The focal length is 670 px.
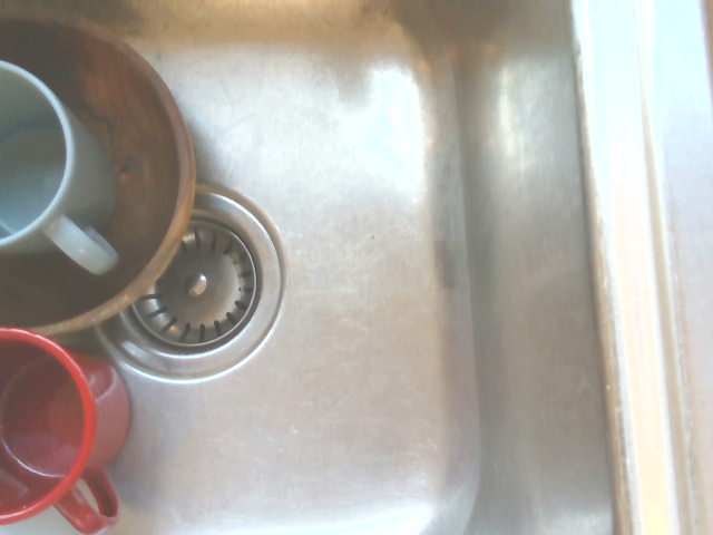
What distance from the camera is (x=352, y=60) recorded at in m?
0.333

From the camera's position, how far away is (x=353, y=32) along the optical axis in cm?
33.3
